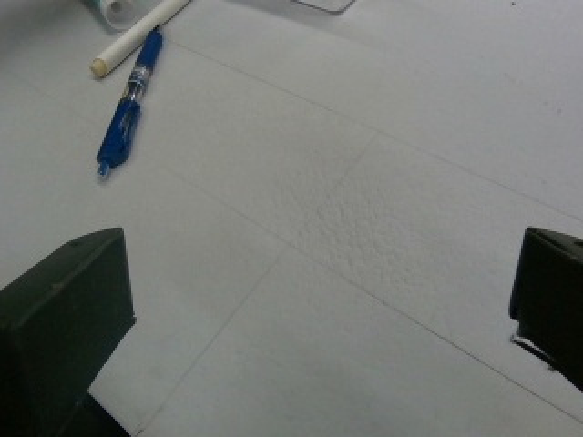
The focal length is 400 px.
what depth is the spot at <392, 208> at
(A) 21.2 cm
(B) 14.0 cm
(A)
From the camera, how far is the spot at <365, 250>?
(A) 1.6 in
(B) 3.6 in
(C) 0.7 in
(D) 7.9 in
(D)
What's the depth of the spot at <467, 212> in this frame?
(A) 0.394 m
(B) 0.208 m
(B)
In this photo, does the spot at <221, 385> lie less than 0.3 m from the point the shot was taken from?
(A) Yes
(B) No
(A)
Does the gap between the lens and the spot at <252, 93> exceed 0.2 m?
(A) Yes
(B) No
(A)
